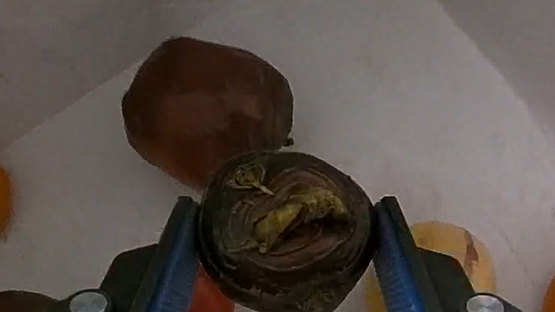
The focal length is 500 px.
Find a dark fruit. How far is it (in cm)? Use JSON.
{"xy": [288, 232], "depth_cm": 10.3}
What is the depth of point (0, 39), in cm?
17.4
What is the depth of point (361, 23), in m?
0.223
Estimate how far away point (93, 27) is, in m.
0.200
